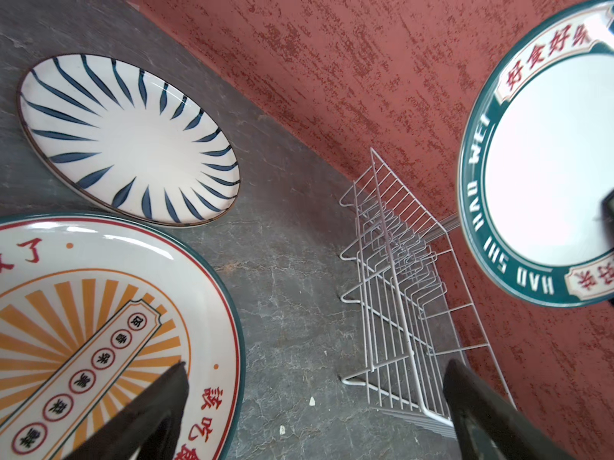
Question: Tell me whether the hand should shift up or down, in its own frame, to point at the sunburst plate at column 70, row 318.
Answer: down

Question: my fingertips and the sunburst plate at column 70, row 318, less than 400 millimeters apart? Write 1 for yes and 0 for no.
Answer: 1

